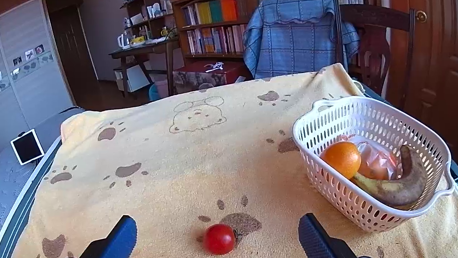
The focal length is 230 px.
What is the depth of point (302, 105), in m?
0.381
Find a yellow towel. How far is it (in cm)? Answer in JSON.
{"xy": [182, 147], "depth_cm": 34.1}
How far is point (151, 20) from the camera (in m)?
2.078
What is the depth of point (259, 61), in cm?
122.7
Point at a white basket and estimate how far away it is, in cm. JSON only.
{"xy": [333, 118], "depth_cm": 25.6}
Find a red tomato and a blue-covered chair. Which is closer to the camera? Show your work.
Red tomato: at (219, 239), depth ~ 19.2 cm
Blue-covered chair: at (296, 37), depth ~ 101.6 cm
Depths: 19.2 < 101.6
Answer: red tomato
